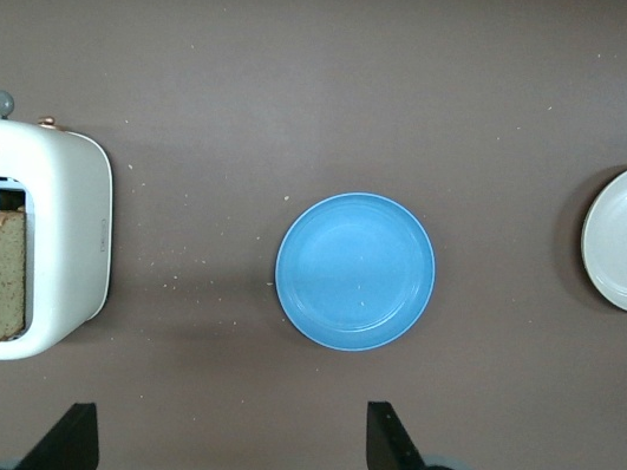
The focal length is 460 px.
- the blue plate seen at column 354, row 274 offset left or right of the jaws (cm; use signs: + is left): -12.6
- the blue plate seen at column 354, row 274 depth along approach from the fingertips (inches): 16.4
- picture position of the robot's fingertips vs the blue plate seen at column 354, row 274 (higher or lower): lower
